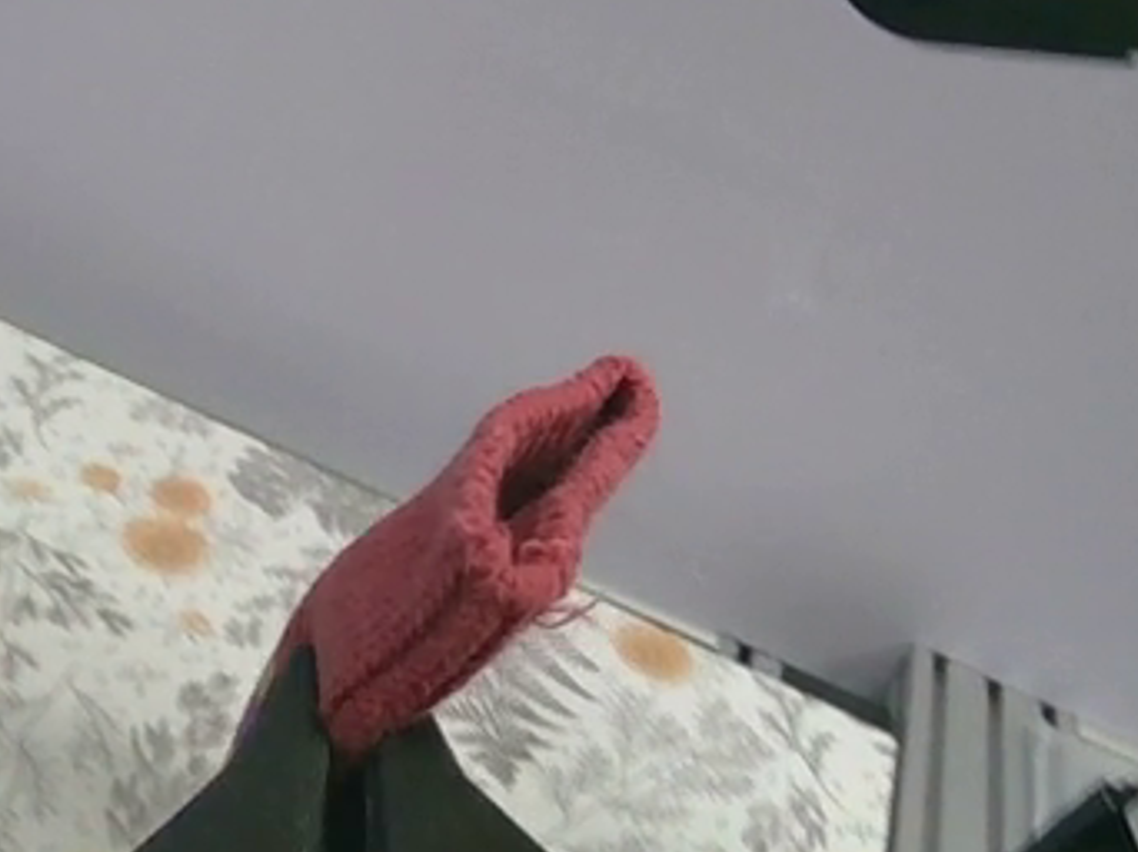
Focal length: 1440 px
What's the depth of the argyle sock near (454, 574) in this frame? No need to be exact.
about 11 cm
how big is the argyle sock near (454, 574) lengthwise
No need to be exact.
about 4 cm
